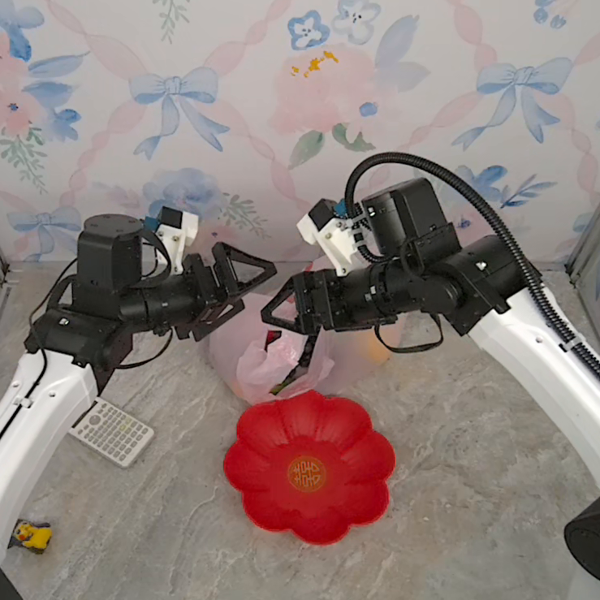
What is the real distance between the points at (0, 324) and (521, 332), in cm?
97.5
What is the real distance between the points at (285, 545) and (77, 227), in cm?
73.7
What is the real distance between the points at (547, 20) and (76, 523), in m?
1.037
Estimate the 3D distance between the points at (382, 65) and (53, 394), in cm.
75.8
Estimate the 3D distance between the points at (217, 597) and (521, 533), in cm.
45.9
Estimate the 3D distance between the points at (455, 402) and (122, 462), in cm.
56.9
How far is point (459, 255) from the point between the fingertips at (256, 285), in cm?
27.2
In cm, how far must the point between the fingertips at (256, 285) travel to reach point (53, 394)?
30.6
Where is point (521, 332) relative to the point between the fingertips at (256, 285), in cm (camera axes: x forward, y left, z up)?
-23.9, -21.8, -5.6
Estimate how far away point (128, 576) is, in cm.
85.3
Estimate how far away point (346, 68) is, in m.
0.969
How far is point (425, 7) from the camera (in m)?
0.905
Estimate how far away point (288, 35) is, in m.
0.937
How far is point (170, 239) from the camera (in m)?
0.713
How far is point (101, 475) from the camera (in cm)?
95.4
